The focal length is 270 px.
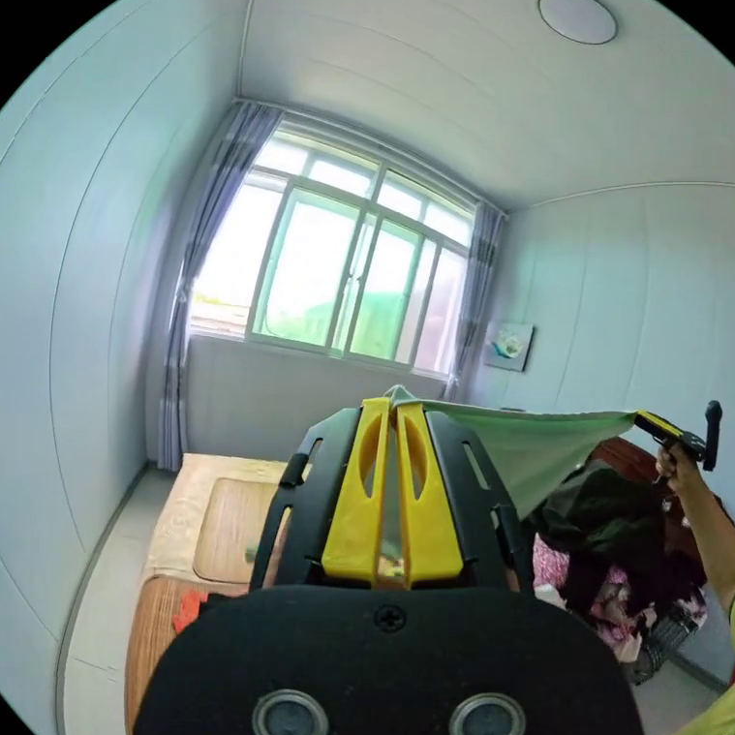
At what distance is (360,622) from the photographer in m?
0.038

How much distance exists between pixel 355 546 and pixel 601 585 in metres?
1.217

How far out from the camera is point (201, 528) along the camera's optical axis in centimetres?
84.0

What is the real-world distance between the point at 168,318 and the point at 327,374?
141.7 centimetres

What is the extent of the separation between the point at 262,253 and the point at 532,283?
2.519m

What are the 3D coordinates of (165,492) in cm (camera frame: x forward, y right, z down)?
(161.2, -157.5, 88.0)

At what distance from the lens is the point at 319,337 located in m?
2.390

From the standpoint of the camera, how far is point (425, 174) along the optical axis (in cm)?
241.8

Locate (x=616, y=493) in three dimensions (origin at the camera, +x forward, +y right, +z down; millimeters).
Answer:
(713, 985, 462)

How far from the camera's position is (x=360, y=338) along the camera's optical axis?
2548 millimetres

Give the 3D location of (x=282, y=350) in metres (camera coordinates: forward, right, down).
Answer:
(2.232, -0.709, -0.156)

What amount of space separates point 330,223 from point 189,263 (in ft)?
4.021

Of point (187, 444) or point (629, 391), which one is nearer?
point (629, 391)

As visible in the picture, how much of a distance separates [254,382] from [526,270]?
112.07 inches

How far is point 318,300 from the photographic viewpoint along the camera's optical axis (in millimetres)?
2343

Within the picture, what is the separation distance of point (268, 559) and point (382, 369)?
2537 mm

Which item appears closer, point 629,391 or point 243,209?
point 629,391

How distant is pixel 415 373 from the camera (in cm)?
274.6

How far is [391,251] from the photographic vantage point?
99.99 inches

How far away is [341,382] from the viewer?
2.451 meters

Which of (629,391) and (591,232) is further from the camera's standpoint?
(591,232)
